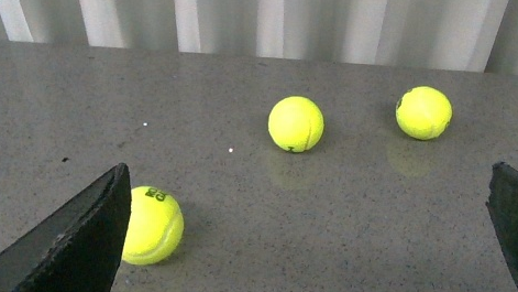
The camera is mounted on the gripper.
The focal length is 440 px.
Measure the sideways offset of the ball at (154, 231) from the jaws. Answer in cm. Leave out the unit. Positive means right.
-10.1
How far ahead along the tool axis is the ball at (154, 231) from the TCP? Answer in cm. Leave out the unit.
17.9
Tell me the up/down offset of the ball at (154, 231) relative to the end effector's line of sight in the wrist image. Answer in cm. Leave out the unit. Positive means down.
21.5
